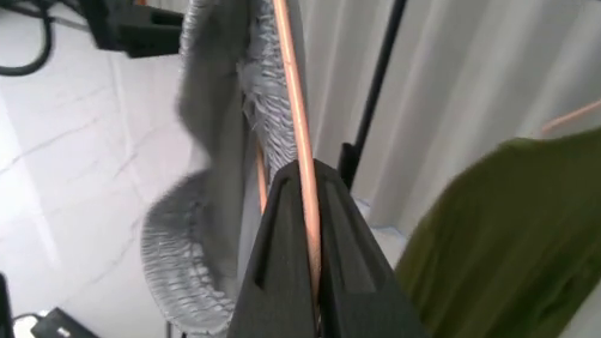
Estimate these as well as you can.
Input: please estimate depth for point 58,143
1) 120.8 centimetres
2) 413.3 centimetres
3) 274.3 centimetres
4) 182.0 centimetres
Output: 4
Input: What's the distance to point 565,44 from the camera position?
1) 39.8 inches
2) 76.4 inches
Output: 1
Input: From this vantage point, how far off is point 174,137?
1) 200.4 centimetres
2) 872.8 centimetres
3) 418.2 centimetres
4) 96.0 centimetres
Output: 1
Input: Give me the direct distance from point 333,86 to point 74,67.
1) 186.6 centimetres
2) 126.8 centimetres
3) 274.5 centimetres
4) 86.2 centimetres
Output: 1
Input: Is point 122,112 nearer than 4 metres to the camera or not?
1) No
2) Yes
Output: 2
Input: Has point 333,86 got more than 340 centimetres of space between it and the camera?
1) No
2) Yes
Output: 1
